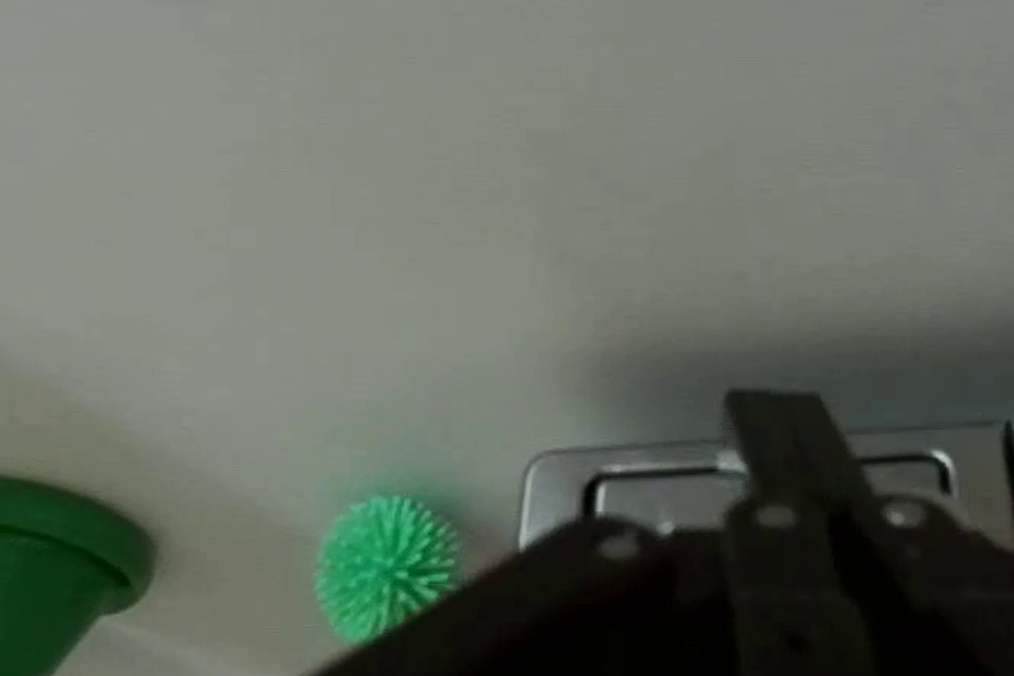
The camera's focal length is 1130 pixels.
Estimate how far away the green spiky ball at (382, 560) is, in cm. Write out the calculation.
Actual size ~ 3.8 cm
Endpoints: (319, 600), (450, 518)
Apparent size = sqrt((450 - 319)**2 + (600 - 518)**2) = 155 px
Depth = focal length * actual size / apparent size = 1130 * 3.8 / 155 = 27.7 cm
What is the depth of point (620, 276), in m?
0.21
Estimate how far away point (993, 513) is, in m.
0.19
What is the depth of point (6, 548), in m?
0.31
